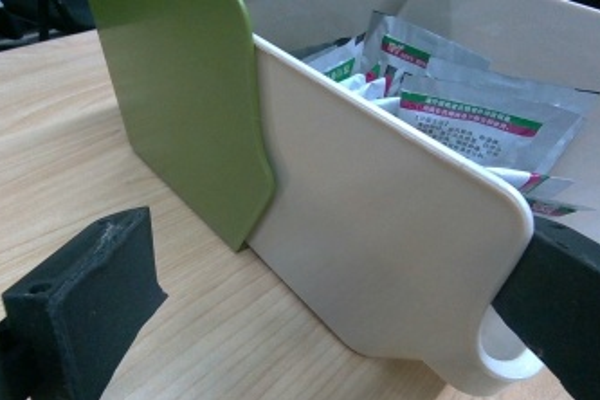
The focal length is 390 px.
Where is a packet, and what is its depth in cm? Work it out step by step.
Position in the image: (510, 132)
Opposite edges: (402, 99), (562, 149)
Apparent size = sqrt((562 - 402)**2 + (149 - 99)**2) = 168 px
Real size ~ 6.5 cm
Distance from the camera = focal length * real size / apparent size = 390 * 6.5 / 168 = 15.1 cm
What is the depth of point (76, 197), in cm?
23.2
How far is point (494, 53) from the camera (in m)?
0.176
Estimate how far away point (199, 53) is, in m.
0.140
